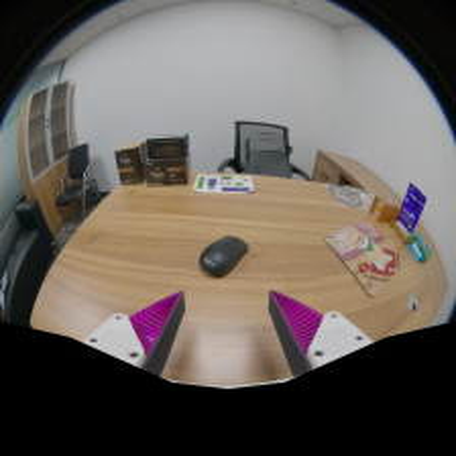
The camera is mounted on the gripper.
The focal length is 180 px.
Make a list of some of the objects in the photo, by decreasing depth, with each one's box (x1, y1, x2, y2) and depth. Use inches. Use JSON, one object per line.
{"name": "black chair", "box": [218, 120, 309, 181], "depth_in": 44.8}
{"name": "brown cardboard box", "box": [142, 155, 189, 185], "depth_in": 21.4}
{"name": "brown cardboard box", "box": [114, 142, 145, 185], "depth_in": 20.4}
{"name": "pink illustrated booklet", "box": [326, 222, 397, 295], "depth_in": 14.6}
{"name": "black computer mouse", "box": [200, 236, 248, 277], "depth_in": 12.3}

